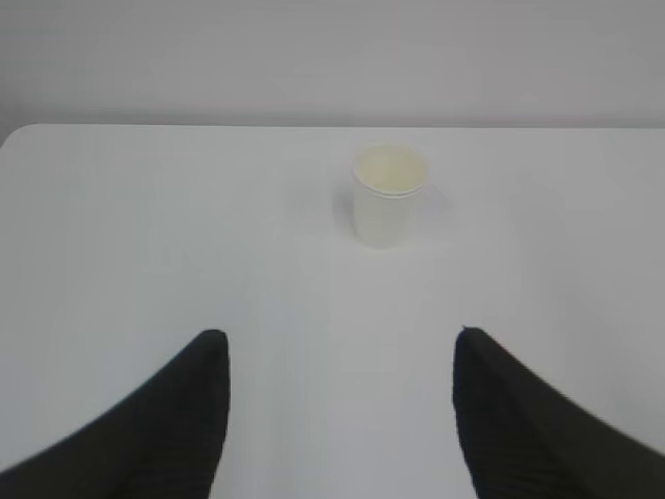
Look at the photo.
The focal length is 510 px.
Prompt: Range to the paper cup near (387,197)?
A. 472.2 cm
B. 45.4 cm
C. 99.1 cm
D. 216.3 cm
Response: B

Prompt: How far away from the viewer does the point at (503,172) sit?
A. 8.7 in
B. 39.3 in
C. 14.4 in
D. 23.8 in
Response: D

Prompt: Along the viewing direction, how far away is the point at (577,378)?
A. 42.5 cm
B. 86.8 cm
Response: A

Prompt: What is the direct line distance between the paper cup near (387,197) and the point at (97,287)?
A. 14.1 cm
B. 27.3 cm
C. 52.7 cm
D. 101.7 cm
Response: B

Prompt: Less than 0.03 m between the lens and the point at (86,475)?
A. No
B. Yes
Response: A

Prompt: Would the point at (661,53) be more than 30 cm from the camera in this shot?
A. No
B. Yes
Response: B

